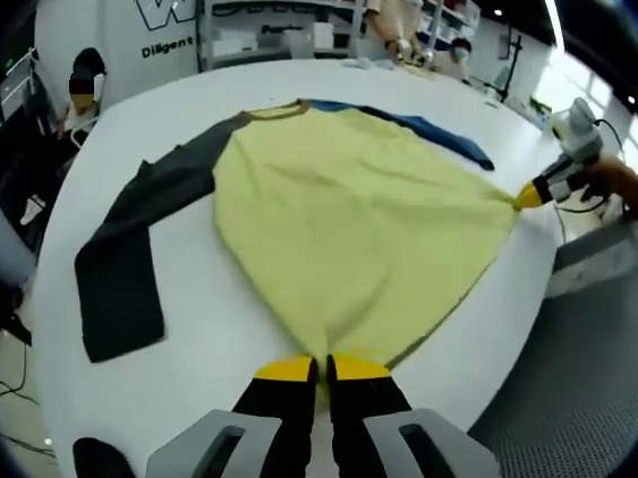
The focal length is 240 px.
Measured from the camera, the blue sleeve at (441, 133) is 15.2 in away.
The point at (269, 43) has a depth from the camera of 77.3 in.
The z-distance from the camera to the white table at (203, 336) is 5.8 in.
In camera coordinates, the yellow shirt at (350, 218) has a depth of 9.0 in.
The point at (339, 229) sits 8.6 in from the camera.
